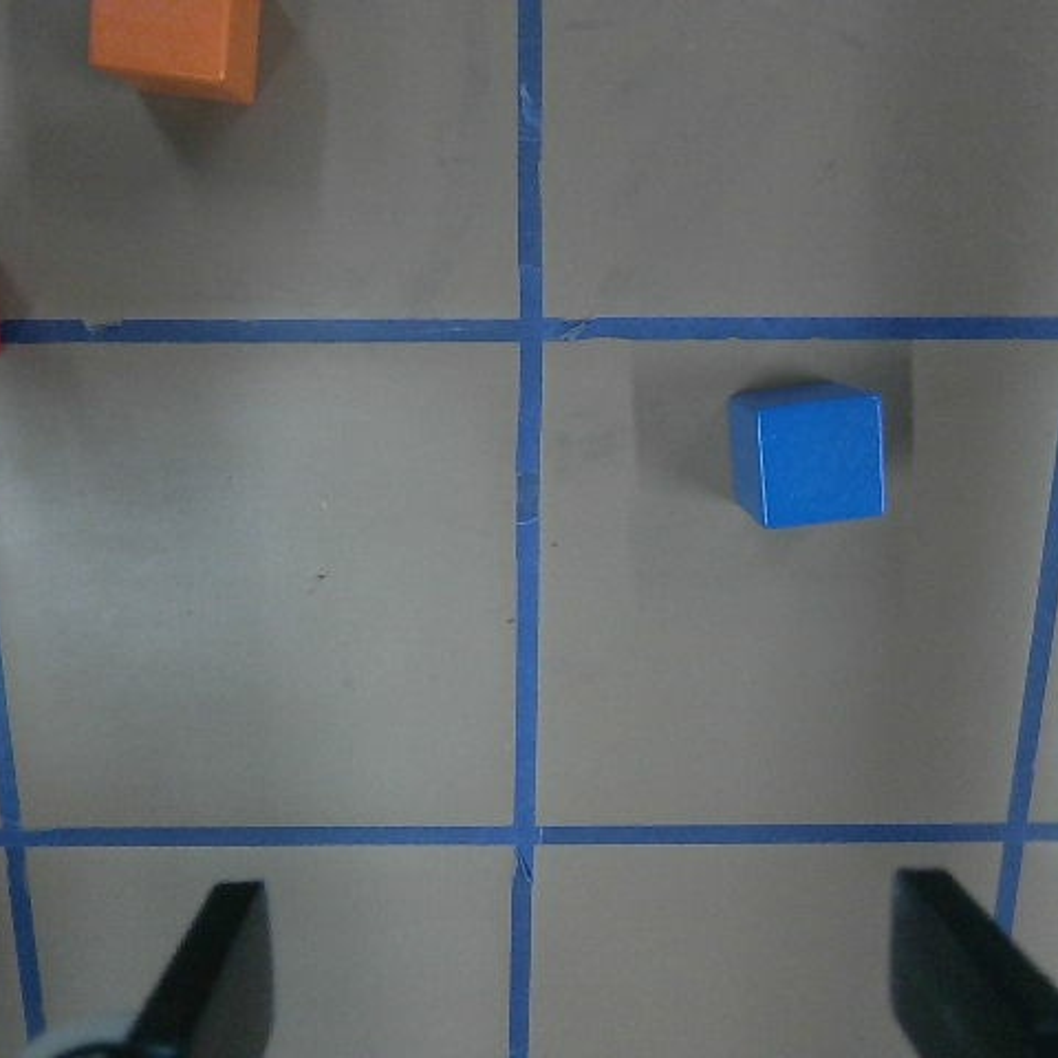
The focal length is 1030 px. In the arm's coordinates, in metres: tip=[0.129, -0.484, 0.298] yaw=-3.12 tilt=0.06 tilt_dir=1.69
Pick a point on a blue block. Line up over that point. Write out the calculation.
Blue block: at (810, 441)
Where the gripper would land: (522, 544)
Offset right in the image ≈ 0.112 m
Offset up in the image ≈ 0.048 m
Image right, in the arm's axes = (cos(yaw), sin(yaw)) = (cos(-3.12), sin(-3.12)) = (-1.000, -0.022)
Image up, in the arm's axes = (-sin(yaw), cos(yaw)) = (0.022, -1.000)
Move = offset right × image right + offset up × image up = 0.112 × (-1.000, -0.022) + 0.048 × (0.022, -1.000) = (-0.111, -0.050) m
New position = tip + move = (0.129, -0.484) + (-0.111, -0.050) = (0.018, -0.534) m
Length of the move = √((-0.111)² + (-0.050)²) = 0.122 m
Lined up to begin with (within 0.02 m)? 0.122 ≥ 0.02, so no
